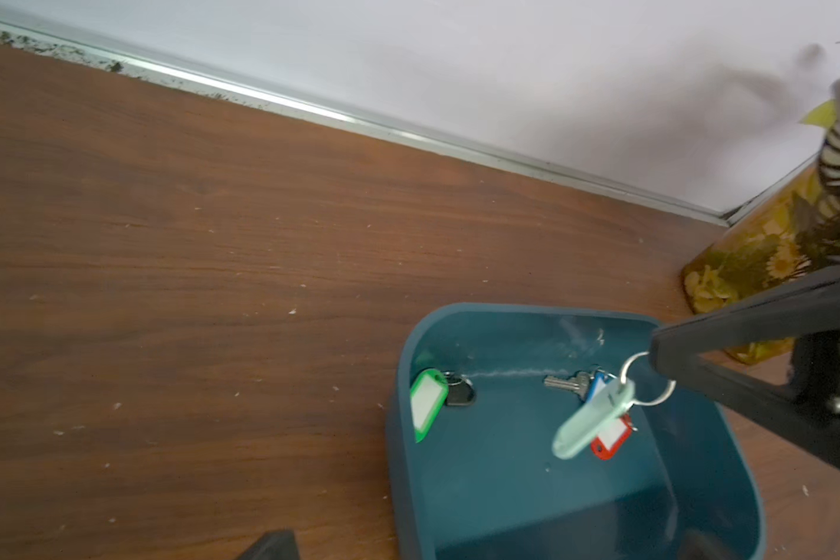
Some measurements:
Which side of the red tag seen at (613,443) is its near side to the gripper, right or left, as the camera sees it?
left
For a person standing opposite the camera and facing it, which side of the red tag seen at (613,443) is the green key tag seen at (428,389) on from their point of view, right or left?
right
